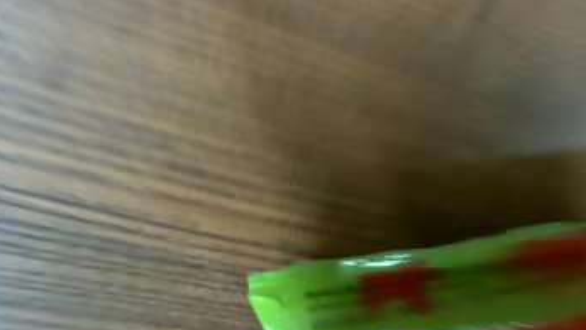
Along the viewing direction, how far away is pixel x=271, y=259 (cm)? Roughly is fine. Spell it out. Twelve centimetres.
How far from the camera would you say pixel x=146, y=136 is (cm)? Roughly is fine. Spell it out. Eleven centimetres.
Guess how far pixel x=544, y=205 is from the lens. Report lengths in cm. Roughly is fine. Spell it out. Thirteen centimetres.
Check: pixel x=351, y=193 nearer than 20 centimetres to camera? Yes.
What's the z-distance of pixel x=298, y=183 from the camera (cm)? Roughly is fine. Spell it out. Twelve centimetres.
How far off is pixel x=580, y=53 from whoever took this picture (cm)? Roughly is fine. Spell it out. Thirteen centimetres.
